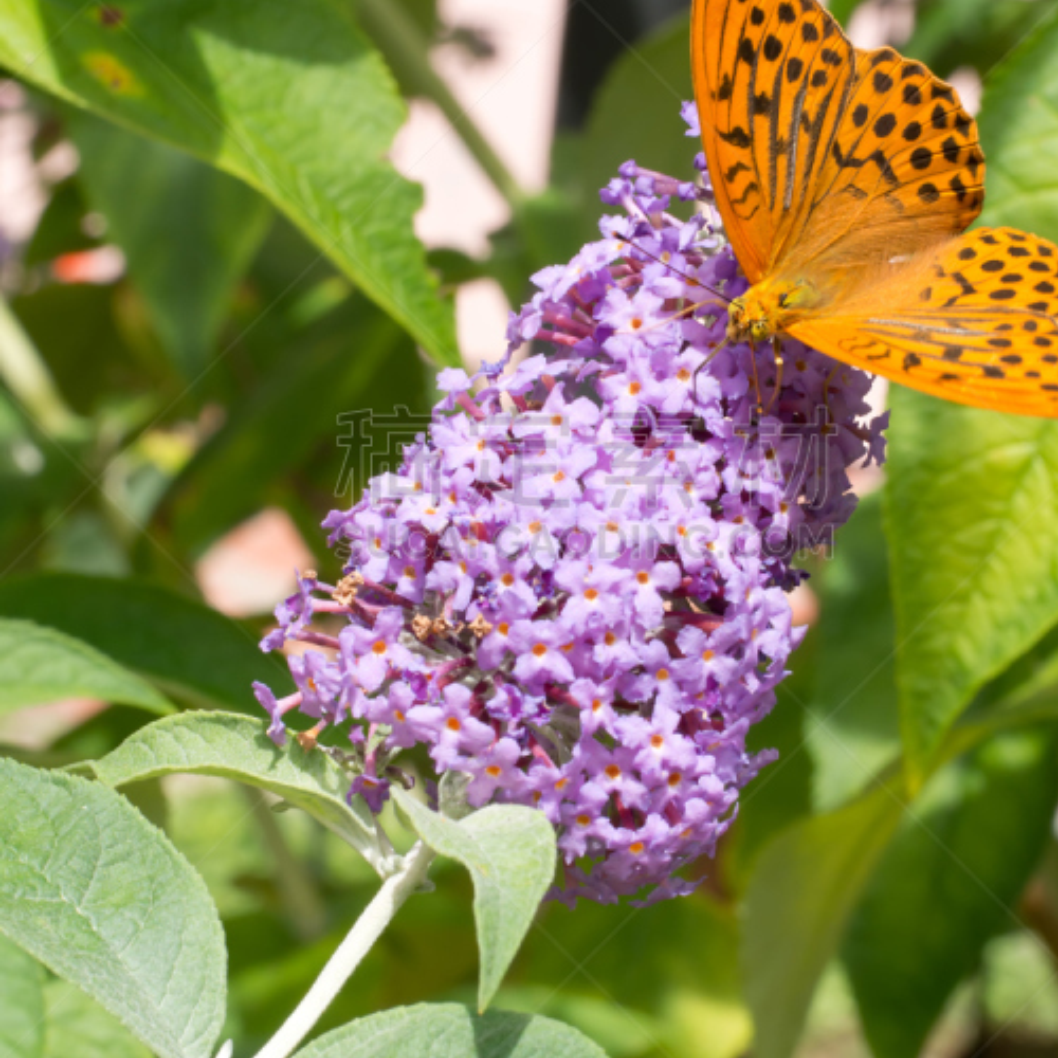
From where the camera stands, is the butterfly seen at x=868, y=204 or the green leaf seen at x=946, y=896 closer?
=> butterfly
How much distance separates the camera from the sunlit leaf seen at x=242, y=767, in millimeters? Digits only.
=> 211
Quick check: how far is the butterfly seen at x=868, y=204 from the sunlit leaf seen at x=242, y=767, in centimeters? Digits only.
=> 8.4
